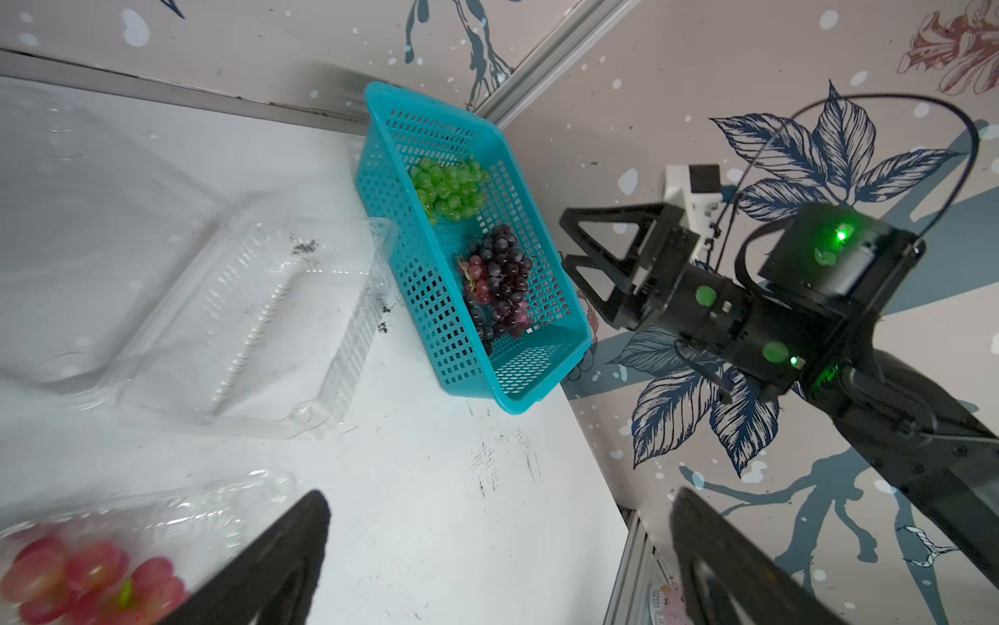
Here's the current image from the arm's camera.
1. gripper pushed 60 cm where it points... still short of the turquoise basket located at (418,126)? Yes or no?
No
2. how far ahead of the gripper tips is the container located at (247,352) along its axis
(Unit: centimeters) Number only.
17.6
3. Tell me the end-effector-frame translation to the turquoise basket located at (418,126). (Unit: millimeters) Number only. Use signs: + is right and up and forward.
[-98, 77, 421]
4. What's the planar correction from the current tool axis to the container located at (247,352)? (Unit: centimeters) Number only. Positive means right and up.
[-20.2, -7.2]
